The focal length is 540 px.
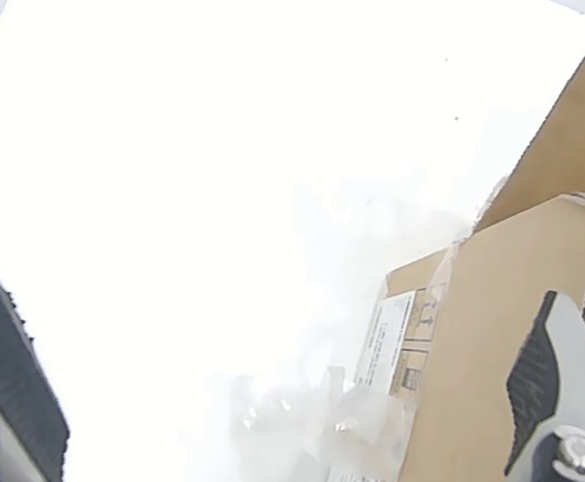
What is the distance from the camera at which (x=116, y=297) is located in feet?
1.370

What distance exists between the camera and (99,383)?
15.91 inches

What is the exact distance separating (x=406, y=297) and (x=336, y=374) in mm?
111

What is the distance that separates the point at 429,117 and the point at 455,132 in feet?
0.087

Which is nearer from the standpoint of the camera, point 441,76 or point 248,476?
point 248,476

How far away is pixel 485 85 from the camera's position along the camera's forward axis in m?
0.500

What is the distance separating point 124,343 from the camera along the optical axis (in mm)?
412

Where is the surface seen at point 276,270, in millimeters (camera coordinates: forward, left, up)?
(439, 13, -24)

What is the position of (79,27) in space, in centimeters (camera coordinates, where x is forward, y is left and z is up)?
(45.0, 17.9, 17.9)

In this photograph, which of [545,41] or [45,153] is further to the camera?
[545,41]

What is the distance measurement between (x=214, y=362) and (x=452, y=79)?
32.6 centimetres

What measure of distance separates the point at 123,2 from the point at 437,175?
0.308 metres

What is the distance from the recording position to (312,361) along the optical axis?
42.9cm

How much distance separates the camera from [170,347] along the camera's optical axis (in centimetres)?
41.6

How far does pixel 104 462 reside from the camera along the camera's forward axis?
0.394m

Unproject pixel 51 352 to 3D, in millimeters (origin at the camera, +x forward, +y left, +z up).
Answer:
(403, 187, -86)

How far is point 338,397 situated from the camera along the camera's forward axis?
1.393 ft

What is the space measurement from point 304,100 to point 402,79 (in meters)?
0.092

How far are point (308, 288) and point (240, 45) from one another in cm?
21.7

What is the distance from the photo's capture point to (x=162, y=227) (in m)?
0.433
